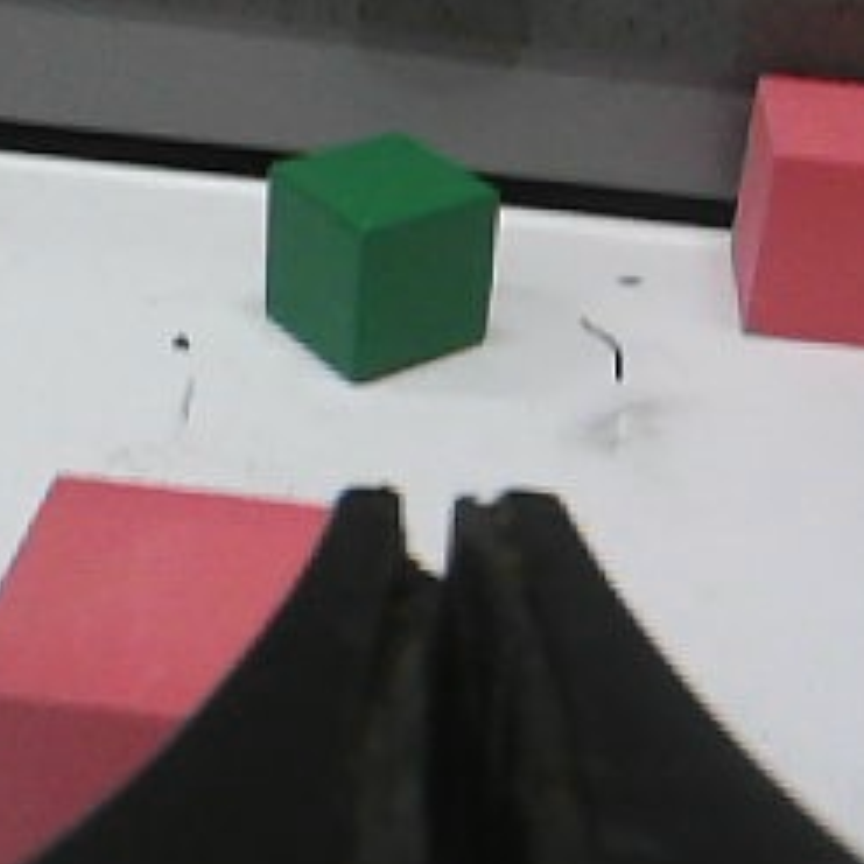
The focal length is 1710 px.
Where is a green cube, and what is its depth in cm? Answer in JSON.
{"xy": [376, 229], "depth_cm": 46.2}
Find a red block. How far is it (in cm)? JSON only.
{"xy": [858, 194], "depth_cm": 50.0}
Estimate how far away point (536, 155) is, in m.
0.591
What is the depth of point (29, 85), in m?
0.595
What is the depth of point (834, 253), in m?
0.510
